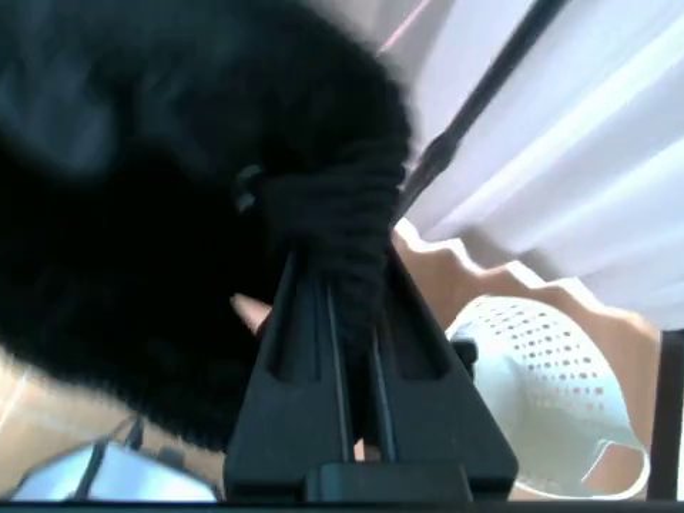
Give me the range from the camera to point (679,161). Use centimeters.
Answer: 78.1
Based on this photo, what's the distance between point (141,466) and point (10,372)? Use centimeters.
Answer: 50.2
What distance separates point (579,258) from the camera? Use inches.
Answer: 47.5
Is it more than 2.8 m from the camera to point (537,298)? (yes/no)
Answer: No.
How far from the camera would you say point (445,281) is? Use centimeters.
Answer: 140.6
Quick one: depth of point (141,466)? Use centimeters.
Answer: 91.0
